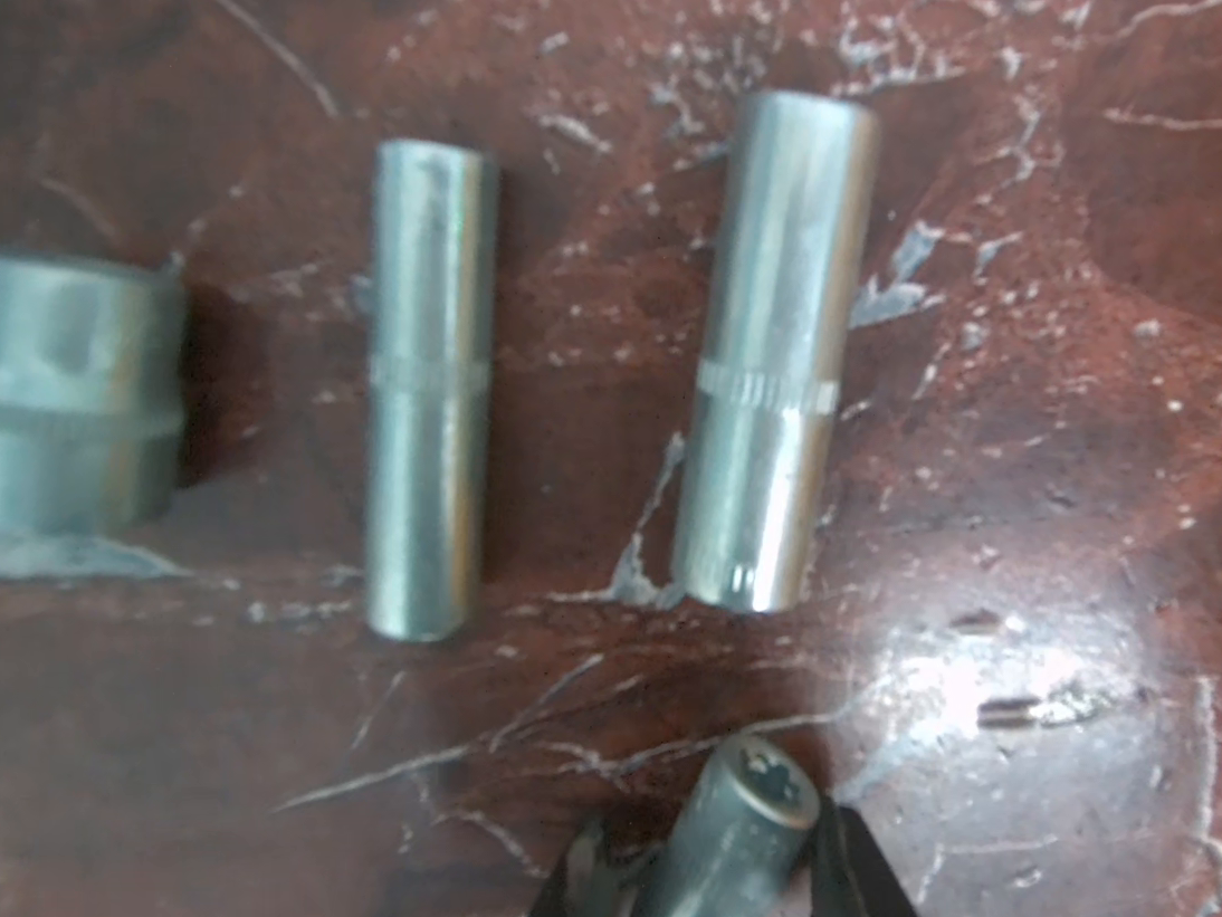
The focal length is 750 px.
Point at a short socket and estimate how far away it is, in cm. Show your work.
Pixel: (727, 861)
Endpoints: (669, 836), (780, 896)
Apparent size = √((780 - 669)² + (896 - 836)²) = 126 px
Real size ≈ 1.4 cm
Distance from the camera = focal length · real size / apparent size = 750 · 1.4 / 126 = 8.3 cm
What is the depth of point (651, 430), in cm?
8.8
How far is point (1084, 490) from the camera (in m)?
0.093
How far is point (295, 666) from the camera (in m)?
0.090
